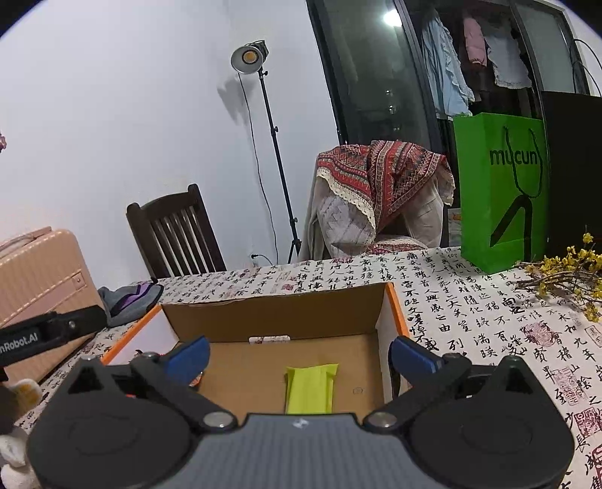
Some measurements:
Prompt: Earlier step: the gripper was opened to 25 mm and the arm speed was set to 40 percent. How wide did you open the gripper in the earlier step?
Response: 25 mm

Prompt: farther from camera: pixel (174, 119) or the green paper bag at (502, 191)?
Response: pixel (174, 119)

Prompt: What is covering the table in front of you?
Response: A white cloth printed with black calligraphy-style characters

Prompt: What's the additional depth of pixel (304, 175) compared with the yellow-green snack packet at (310, 387)? I need it in cm. A rough figure will do.
Response: 142 cm

Prompt: Estimate the distance between the camera and pixel (91, 293). I need it in cm. A rough figure will do.
Response: 45 cm

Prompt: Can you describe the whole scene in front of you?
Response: An open cardboard box with a yellow-green packet inside sits on a table covered with a character-printed cloth, with your gripper in the foreground. A bright green bag and some yellow flowers are on the right, and a pinkish suitcase is on the left. Behind the table are a dark wooden chair, a lamp on a stand, a patterned red cloth draped over something, and clothes hanging behind dark-framed glass.

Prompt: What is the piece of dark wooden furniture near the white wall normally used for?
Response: It is a chair, used for sitting on.

Prompt: From this vantage point, how far off is the point at (269, 339)? I need it in cm. A rough figure will do.
Response: 37 cm

